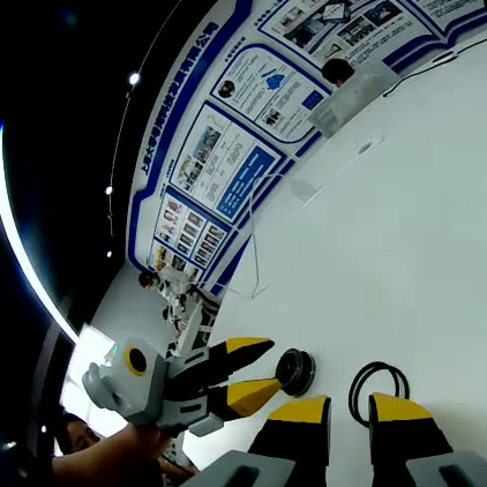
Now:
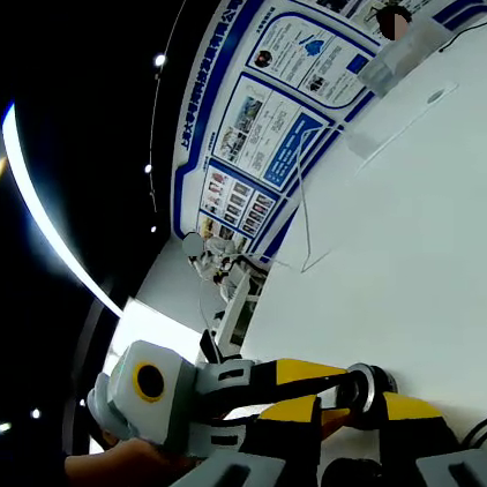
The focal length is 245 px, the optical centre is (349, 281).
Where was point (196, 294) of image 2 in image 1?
[148, 325]
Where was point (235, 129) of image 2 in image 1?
[193, 158]
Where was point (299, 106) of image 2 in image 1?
[254, 139]
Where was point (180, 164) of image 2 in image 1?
[138, 189]
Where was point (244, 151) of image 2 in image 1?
[199, 181]
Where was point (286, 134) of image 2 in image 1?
[240, 166]
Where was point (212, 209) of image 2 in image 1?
[166, 238]
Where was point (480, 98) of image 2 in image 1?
[393, 154]
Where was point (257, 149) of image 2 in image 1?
[212, 180]
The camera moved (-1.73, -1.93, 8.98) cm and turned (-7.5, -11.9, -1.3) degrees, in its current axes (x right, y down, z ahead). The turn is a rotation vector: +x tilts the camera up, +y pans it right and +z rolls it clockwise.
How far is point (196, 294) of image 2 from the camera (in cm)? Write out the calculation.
In image 1: (148, 325)
Lens distortion: too large to triangulate
Depth by eye ≈ 372.4 cm
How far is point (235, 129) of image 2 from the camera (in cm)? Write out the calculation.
In image 1: (193, 158)
Lens distortion: too large to triangulate
Depth by eye ≈ 203.4 cm
